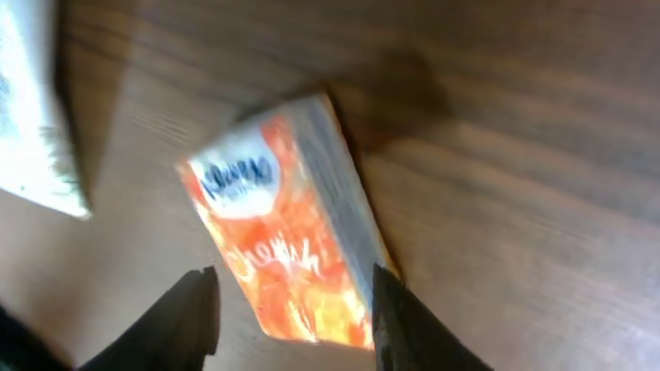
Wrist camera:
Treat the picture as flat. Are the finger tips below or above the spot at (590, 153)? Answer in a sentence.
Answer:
The finger tips appear below the spot at (590, 153) in the picture.
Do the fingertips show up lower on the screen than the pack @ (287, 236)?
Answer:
Yes.
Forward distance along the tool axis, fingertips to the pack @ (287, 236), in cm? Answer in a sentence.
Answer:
The fingertips would draw level with the pack @ (287, 236) after a forward move of 3.0 cm.
